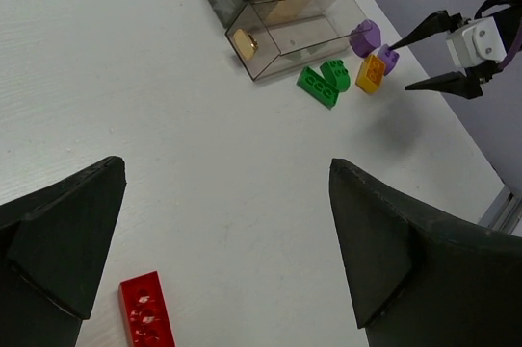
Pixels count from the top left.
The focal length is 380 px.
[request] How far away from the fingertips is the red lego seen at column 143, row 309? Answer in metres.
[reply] Approximately 0.216 m.
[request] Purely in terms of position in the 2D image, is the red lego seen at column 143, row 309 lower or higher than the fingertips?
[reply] Lower.
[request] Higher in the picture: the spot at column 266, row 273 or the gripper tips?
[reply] The gripper tips.
